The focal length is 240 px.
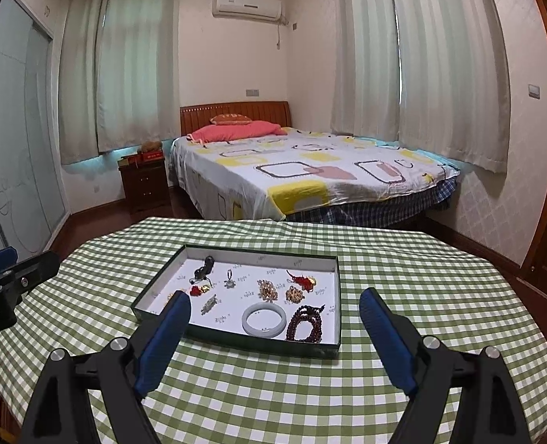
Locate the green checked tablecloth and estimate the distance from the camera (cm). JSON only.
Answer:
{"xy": [281, 402], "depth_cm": 23.6}

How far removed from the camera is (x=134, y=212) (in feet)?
6.925

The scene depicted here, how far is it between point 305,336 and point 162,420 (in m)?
0.237

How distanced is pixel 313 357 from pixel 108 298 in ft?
1.325

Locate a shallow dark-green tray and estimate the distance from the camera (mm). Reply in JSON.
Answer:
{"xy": [250, 344], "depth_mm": 305}

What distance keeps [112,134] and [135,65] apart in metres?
0.757

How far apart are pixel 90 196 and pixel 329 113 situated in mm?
2719

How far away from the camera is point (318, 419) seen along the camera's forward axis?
0.210m

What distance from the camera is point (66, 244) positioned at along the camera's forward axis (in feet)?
5.188

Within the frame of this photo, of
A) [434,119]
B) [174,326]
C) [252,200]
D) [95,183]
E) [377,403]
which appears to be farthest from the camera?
[95,183]

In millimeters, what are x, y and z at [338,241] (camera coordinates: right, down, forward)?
(171, 51, 622)

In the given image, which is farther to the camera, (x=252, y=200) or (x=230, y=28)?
(x=230, y=28)

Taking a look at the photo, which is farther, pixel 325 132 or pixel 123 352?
pixel 325 132

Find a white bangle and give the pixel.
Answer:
(263, 321)

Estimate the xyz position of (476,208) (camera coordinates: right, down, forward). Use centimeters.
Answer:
(141.4, -10.8, 125.2)

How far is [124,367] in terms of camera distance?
5.9cm

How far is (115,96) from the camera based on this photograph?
1.802 meters

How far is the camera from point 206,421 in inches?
8.17

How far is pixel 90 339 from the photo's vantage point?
0.967 ft

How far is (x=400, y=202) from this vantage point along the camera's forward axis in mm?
1053
